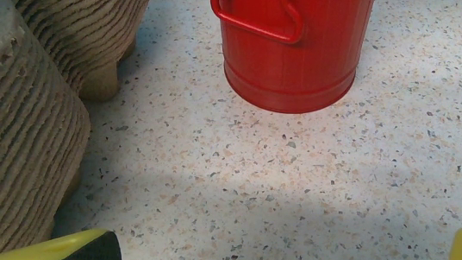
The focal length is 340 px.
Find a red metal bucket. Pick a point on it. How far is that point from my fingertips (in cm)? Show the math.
Where the fingertips would meet: at (282, 246), depth ≈ 9.3 cm
Red metal bucket: at (297, 6), depth ≈ 14.6 cm
Forward = object depth - fingertip depth = 14.6 - 9.3 = 5.3 cm
Right of the fingertips ≈ 0.8 cm
Down from the fingertips ≈ -8.4 cm
Distance = √(forward² + right² + down²) = √(5.3² + 0.8² + (-8.4)²) = 10.0 cm
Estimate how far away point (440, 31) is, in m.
0.263
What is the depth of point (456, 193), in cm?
17.9
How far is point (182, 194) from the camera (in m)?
0.176
